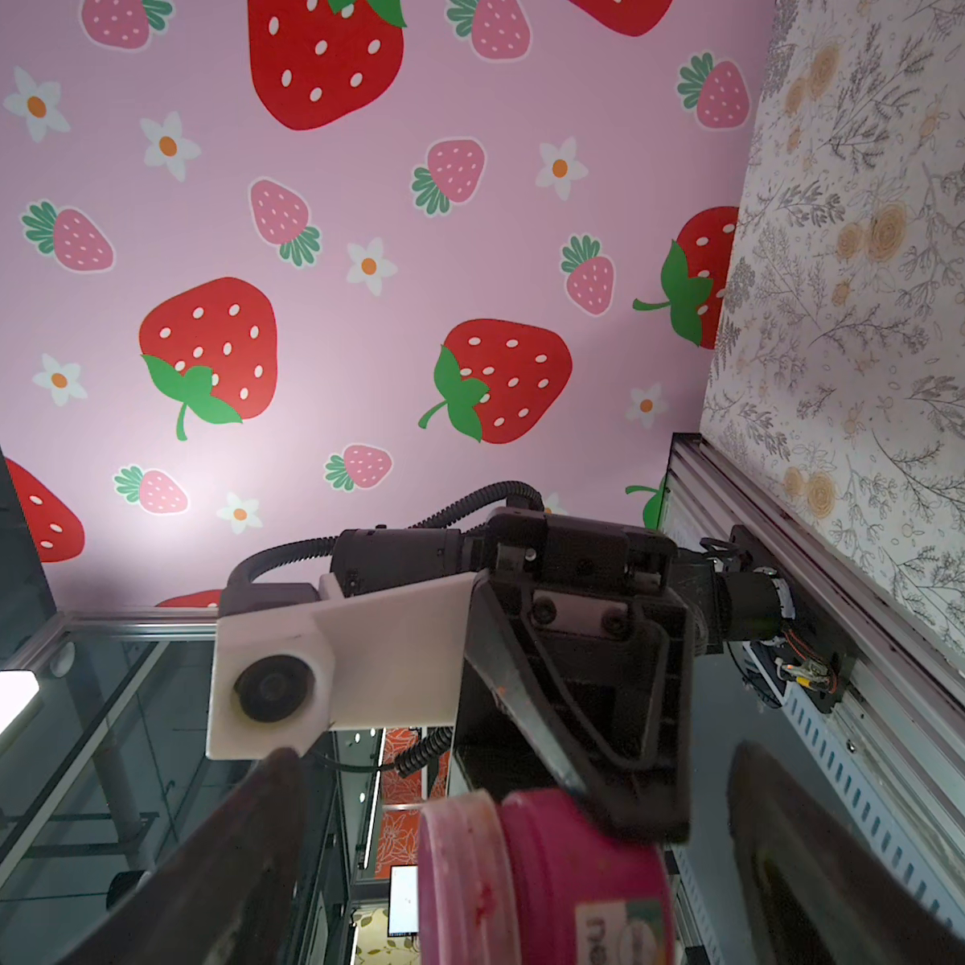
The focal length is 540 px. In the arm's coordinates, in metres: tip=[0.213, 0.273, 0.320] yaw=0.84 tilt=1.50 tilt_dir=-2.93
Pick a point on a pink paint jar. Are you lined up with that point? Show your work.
Pink paint jar: at (534, 889)
Where the gripper would land, going straight down: (530, 781)
Error right in the picture ≈ 0.007 m
Error up in the picture ≈ -0.012 m
Picture right, in the arm's axes = (cos(yaw), sin(yaw)) = (cos(0.84), sin(0.84)) = (0.667, 0.745)
Picture up, in the arm's axes = (-sin(yaw), cos(yaw)) = (-0.745, 0.667)
Move = error right · picture right + error up · picture up = 0.007 · (0.667, 0.745) + (-0.012) · (-0.745, 0.667) = (0.014, -0.003) m
New position = tip + move = (0.213, 0.273) + (0.014, -0.003) = (0.227, 0.270) m
Distance to move = √(0.014² + (-0.003)²) = 0.014 m
Lined up (within 0.02 m)? 0.014 < 0.02, so yes
